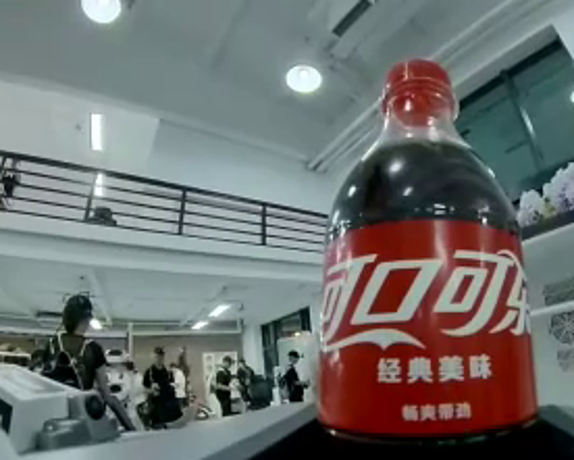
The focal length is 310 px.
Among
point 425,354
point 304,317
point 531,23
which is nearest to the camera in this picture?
point 425,354

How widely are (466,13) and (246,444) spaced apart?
16.172ft

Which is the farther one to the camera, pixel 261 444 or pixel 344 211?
pixel 344 211

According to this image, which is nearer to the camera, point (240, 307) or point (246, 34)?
point (246, 34)

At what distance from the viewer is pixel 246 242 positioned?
4.98 meters

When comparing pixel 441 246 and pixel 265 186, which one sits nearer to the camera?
pixel 441 246

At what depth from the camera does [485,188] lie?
0.269 feet

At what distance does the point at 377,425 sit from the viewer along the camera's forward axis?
0.230ft

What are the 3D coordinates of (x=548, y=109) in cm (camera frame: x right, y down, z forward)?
(289.8, -156.4, 270.1)

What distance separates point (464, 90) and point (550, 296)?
14.436 ft

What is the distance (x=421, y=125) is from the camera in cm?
10.4

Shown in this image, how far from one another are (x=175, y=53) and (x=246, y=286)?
12.228 ft

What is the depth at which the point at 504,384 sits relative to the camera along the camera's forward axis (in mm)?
63

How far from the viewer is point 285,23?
13.494ft

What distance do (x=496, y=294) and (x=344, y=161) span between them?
5.99m

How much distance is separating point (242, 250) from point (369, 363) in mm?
4848

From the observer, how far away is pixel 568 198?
344 millimetres

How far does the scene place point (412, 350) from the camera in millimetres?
71

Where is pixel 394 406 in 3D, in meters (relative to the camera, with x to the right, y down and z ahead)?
(0.024, 0.045, 0.069)

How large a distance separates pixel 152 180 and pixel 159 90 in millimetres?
1512

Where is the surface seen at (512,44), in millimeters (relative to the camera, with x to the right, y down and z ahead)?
(2573, -2492, 2959)

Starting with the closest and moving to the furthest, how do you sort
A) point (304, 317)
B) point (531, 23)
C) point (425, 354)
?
point (425, 354) < point (531, 23) < point (304, 317)

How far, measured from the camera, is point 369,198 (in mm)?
93
